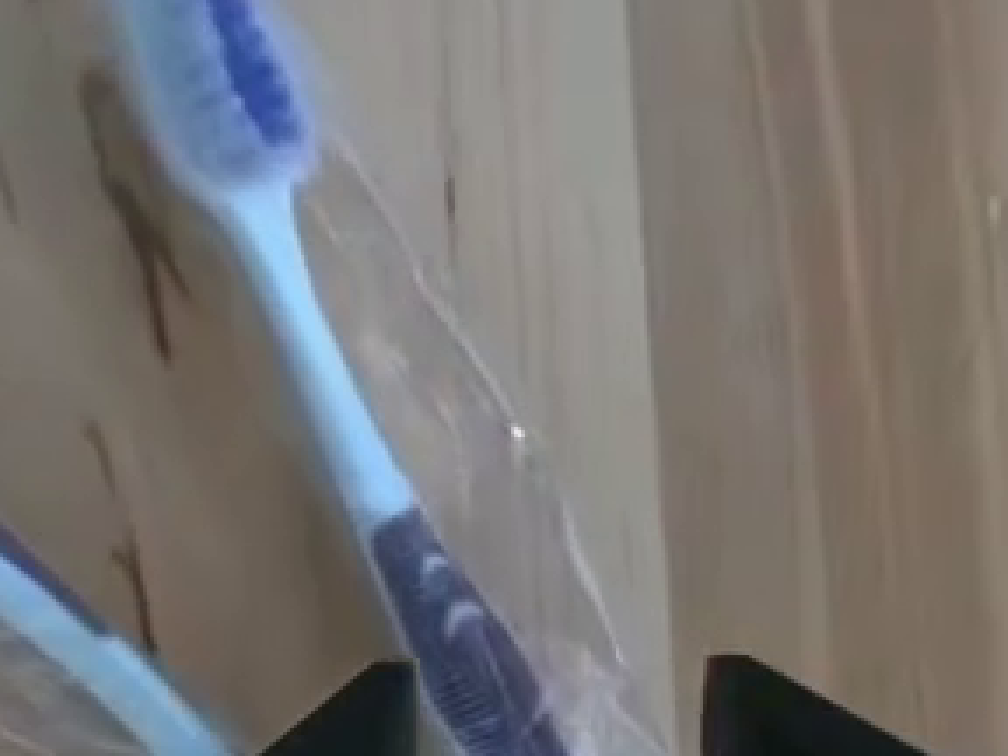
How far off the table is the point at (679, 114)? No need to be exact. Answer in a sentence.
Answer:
It's 0.00 m up.
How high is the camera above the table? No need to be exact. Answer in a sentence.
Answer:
It's 0.12 m up.
